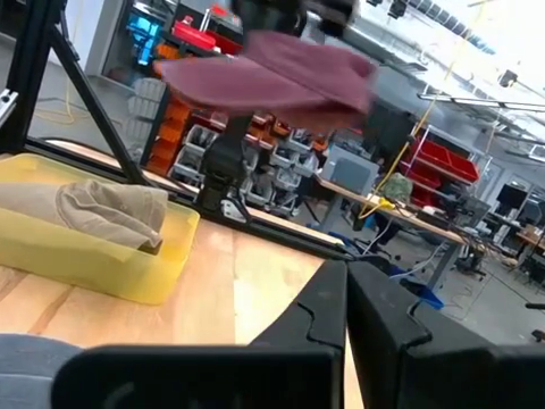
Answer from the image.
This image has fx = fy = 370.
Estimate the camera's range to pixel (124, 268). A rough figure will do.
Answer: Around 42 cm
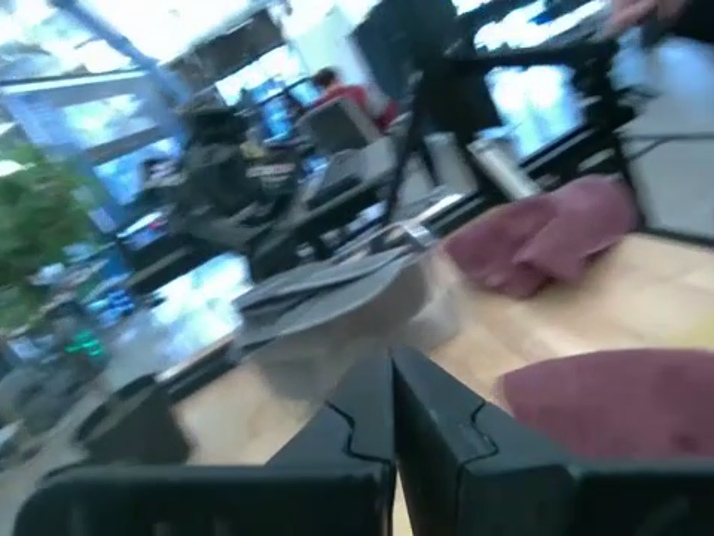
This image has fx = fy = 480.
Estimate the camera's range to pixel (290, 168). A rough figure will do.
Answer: Around 61 cm
